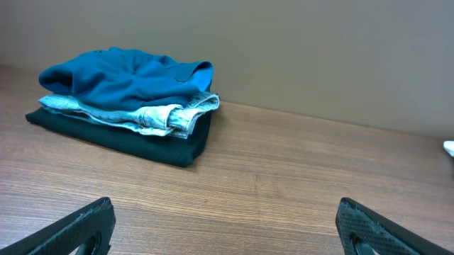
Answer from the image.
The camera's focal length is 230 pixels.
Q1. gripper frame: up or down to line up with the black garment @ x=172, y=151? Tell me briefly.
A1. The gripper should go down.

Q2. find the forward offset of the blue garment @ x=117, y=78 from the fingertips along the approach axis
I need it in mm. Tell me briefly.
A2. Approximately 310 mm.

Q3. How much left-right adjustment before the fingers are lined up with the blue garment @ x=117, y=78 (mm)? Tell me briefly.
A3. For the blue garment @ x=117, y=78: 185 mm to the left.

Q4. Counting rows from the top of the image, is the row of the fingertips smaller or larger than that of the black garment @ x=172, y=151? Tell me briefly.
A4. The row number is larger for the fingertips.

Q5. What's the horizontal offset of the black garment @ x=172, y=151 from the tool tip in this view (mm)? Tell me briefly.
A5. My estimate is 88 mm to the left.

